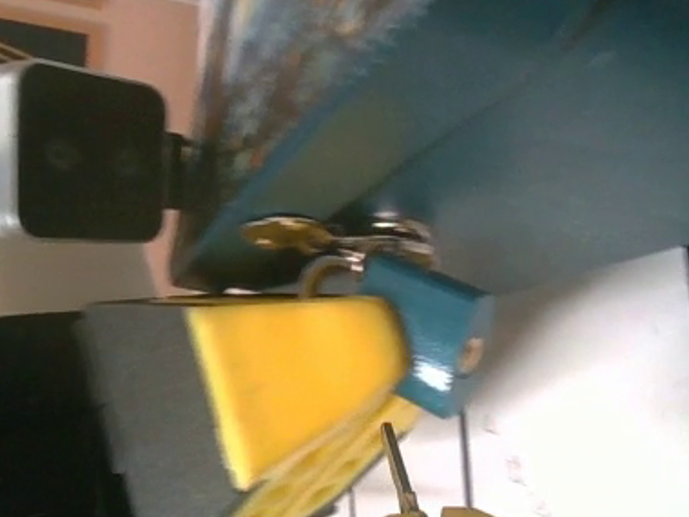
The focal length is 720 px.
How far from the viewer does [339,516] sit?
31.5 centimetres

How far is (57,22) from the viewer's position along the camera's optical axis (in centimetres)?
83.8

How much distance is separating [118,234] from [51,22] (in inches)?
29.15

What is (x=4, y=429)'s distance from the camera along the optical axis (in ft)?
0.510

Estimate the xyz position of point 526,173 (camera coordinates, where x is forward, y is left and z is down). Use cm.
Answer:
(10.5, -2.7, -1.3)

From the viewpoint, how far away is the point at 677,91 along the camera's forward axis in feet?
0.261

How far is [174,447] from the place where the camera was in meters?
0.138

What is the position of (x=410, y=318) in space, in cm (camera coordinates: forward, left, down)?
(13.1, -1.2, 1.1)

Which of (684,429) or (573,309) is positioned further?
(573,309)

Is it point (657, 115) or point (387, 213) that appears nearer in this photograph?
point (657, 115)

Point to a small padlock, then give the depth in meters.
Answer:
[445,332], 0.126 meters

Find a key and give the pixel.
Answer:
(403, 472)

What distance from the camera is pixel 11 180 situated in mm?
169

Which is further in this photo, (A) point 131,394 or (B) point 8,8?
(B) point 8,8

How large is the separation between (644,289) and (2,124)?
0.487 ft

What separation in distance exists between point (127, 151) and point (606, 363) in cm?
13.3

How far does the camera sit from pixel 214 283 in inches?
7.27

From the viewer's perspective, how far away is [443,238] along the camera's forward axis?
0.141 m

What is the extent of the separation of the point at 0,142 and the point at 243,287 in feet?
0.207
